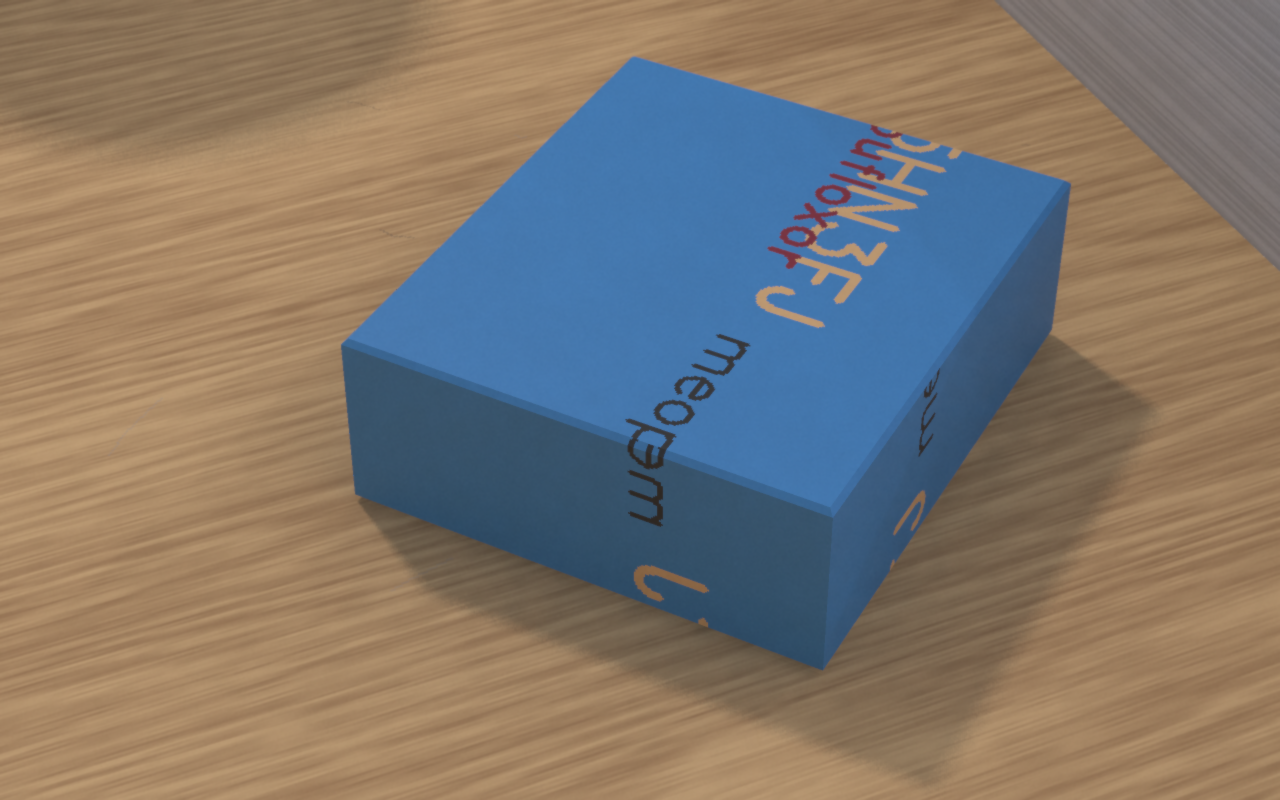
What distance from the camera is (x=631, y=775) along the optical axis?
0.33 m

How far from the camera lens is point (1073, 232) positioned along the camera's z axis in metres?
0.41

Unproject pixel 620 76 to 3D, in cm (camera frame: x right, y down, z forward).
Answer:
(-0.3, -5.0, 39.8)

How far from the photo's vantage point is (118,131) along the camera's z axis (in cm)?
43.8

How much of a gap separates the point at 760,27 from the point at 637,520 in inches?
6.01

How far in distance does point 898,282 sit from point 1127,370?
1.99 inches

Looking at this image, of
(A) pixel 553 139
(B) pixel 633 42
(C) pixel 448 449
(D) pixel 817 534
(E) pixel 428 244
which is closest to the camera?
(D) pixel 817 534

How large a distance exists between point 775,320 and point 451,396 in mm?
46

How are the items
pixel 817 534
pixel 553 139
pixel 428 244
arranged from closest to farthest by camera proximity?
pixel 817 534
pixel 553 139
pixel 428 244

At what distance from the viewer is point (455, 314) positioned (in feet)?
1.15

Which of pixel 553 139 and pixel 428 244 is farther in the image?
pixel 428 244

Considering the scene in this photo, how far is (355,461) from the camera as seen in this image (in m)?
0.36

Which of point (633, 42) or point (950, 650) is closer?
point (950, 650)

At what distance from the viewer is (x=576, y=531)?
1.135 ft

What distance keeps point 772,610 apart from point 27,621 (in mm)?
101

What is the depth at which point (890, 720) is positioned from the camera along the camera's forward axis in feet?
1.09

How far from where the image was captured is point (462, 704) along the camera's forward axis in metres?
0.33

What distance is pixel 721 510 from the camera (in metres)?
0.33

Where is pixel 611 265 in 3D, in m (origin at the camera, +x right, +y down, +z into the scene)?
(-0.004, -0.019, 0.360)

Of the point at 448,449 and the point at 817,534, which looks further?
the point at 448,449

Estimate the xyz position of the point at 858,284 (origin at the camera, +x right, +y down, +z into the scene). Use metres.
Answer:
(0.031, -0.016, 0.357)

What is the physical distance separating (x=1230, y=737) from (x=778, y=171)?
0.11 m

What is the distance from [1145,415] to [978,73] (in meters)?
0.10
